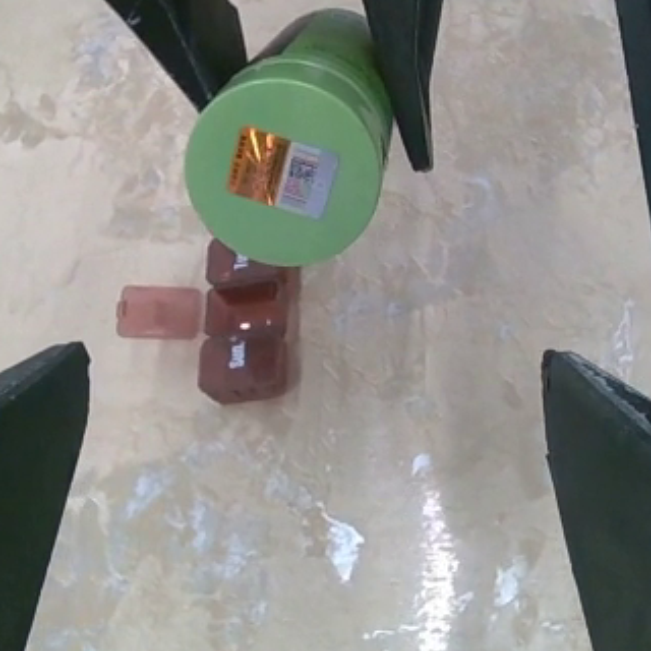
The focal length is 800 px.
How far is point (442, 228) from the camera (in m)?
0.400
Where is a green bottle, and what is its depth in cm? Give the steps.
Location: (287, 155)
Edges: (238, 75), (373, 210)
Size in the image = sqrt((373 - 238)**2 + (210 - 75)**2) = 191 px
True size ~ 4.5 cm
Depth = focal length * true size / size in the image = 800 * 4.5 / 191 = 18.8 cm
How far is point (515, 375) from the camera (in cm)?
35.0
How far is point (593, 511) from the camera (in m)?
0.119
